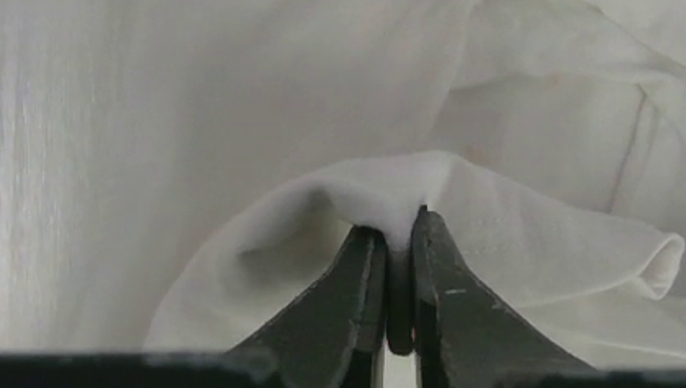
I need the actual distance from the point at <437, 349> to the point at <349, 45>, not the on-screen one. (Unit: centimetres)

Straight line: 13.3 cm.

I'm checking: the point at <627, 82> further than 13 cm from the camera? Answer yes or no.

Yes.

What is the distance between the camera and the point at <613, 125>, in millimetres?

The point at <613, 125> sits about 231 mm away.

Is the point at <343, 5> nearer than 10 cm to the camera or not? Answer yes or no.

No.

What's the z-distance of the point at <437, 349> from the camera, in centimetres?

That's 7.9 cm.

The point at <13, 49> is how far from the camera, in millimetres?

Its depth is about 176 mm.

